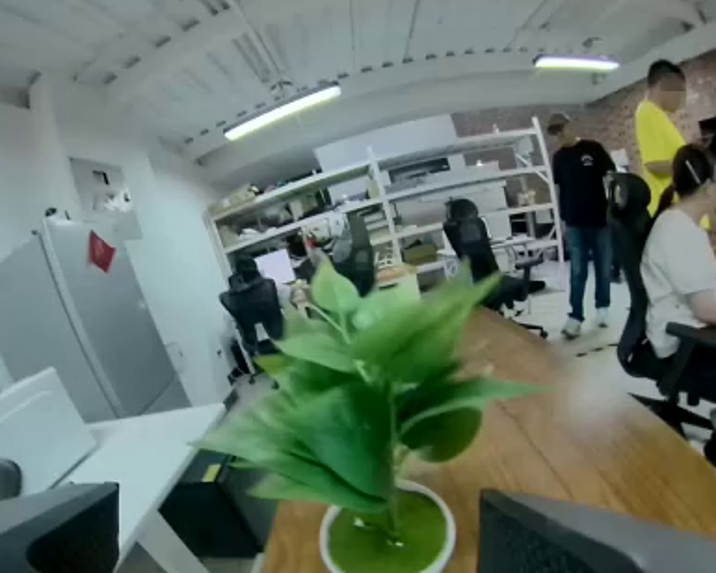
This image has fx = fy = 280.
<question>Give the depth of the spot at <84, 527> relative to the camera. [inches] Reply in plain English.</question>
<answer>The distance from the camera to the spot at <84, 527> is 1.5 inches.</answer>
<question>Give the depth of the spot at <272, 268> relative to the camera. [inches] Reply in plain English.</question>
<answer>The distance from the camera to the spot at <272, 268> is 110.8 inches.</answer>
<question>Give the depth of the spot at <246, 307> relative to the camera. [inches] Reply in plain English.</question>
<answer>The distance from the camera to the spot at <246, 307> is 85.2 inches.</answer>
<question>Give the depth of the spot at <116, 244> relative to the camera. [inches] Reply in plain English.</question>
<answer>The distance from the camera to the spot at <116, 244> is 38.8 inches.</answer>
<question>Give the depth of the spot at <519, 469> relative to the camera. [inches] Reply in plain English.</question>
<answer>The distance from the camera to the spot at <519, 469> is 11.9 inches.</answer>
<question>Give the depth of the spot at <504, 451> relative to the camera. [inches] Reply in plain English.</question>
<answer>The distance from the camera to the spot at <504, 451> is 13.4 inches.</answer>
